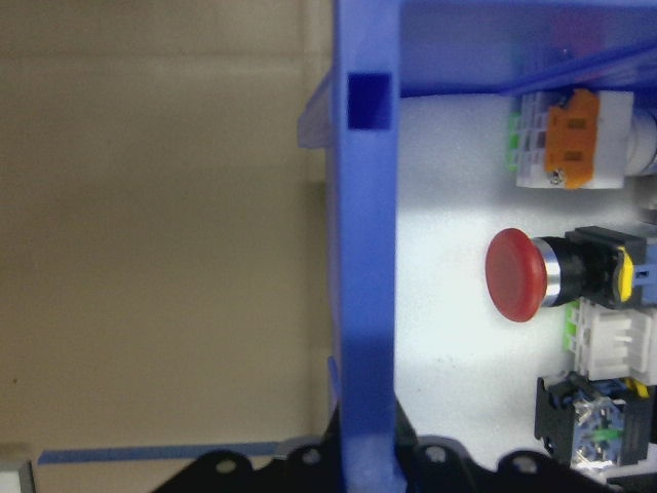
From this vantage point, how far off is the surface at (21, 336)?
29.2 centimetres

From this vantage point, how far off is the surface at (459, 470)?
10.5 centimetres

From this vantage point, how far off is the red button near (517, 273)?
23.6 centimetres

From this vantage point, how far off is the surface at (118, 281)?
28.9 centimetres

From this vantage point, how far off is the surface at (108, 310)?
29.2 centimetres

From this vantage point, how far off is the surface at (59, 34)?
26.4 centimetres

